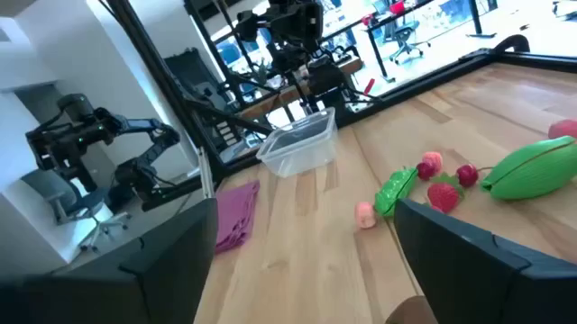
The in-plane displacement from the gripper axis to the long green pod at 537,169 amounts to 22.7 centimetres to the right and 4.9 centimetres down.
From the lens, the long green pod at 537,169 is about 27.4 centimetres away.
